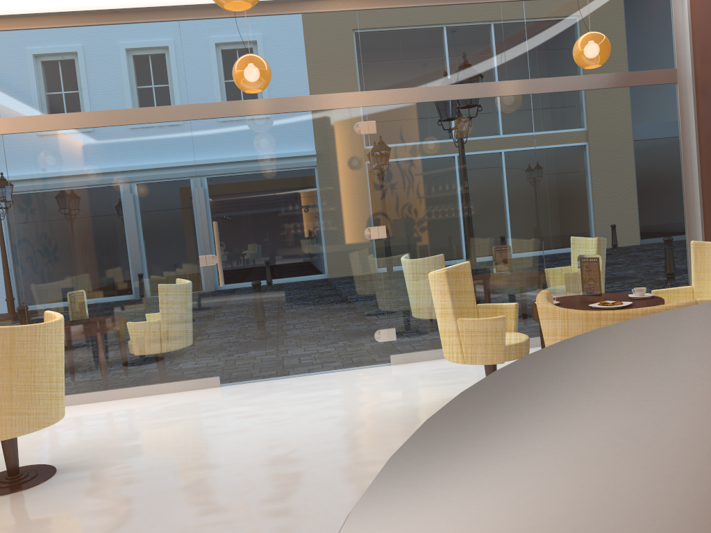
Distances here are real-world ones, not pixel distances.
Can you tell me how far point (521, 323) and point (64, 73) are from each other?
16.0 ft

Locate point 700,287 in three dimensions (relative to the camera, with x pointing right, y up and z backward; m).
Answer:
(2.60, -0.16, -4.64)

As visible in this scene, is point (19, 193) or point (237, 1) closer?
point (237, 1)

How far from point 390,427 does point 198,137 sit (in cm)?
321

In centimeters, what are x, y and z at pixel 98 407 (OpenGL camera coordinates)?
(-229, -126, -550)

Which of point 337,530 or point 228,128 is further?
point 228,128

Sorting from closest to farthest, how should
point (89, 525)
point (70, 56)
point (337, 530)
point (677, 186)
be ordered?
point (337, 530) < point (89, 525) < point (70, 56) < point (677, 186)

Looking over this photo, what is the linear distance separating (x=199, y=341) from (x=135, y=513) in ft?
8.68

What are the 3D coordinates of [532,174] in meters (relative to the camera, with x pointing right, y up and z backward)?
(1.74, 0.91, -6.08)

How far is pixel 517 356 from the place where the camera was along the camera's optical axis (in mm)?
4275

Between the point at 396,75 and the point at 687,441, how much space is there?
556 cm

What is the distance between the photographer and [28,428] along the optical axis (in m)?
3.63

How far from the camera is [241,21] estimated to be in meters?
5.67

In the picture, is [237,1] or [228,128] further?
[228,128]

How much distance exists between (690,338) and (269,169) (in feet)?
16.2

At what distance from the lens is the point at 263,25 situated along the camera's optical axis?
569 cm

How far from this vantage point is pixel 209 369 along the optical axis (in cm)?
579

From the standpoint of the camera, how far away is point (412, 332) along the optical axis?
6.01 meters

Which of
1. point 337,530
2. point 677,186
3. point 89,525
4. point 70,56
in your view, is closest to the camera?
point 337,530

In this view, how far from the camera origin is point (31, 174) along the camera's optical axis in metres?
5.51

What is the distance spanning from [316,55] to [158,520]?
4.25 m

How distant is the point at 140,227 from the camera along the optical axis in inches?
222

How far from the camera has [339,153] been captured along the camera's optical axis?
5835 mm
